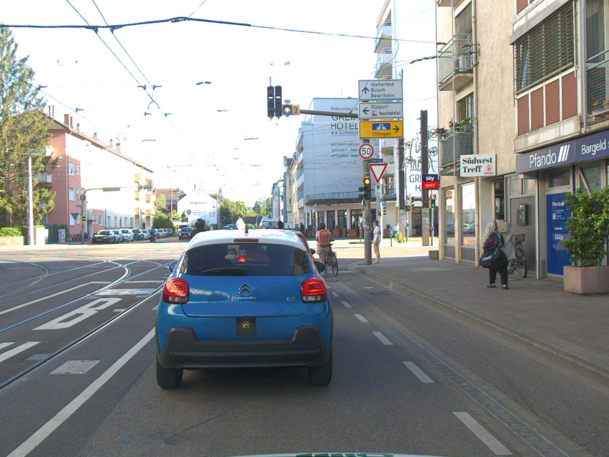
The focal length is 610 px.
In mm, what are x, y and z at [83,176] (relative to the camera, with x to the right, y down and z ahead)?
(-26887, -6042, 75306)

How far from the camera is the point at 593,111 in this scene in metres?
11.4

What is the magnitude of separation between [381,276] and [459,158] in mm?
4586

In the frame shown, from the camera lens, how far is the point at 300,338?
18.1 feet

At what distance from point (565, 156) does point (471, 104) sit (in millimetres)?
7837

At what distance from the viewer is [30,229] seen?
59.1 m

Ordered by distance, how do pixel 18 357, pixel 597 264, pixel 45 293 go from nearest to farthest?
pixel 18 357 → pixel 597 264 → pixel 45 293

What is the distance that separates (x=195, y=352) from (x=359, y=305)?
7.45m

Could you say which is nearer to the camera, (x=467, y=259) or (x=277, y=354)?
(x=277, y=354)

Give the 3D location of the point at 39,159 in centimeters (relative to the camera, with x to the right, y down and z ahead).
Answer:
(-2582, -642, 6026)

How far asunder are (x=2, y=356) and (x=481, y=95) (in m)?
15.5

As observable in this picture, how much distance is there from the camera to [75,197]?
7180 centimetres

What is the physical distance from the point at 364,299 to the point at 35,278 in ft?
36.4

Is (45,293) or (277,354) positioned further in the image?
(45,293)

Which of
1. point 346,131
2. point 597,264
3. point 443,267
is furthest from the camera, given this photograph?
point 346,131

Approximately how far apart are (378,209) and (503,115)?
41.4 m

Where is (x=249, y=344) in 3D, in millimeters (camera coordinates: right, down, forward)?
(-483, 983, 5460)

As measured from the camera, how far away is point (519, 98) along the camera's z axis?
47.8ft

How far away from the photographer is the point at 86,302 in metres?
12.8

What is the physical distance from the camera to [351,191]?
244ft

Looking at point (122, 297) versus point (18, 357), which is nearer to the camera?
point (18, 357)

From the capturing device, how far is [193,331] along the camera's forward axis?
5.44m

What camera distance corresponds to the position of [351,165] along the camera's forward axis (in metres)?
74.3
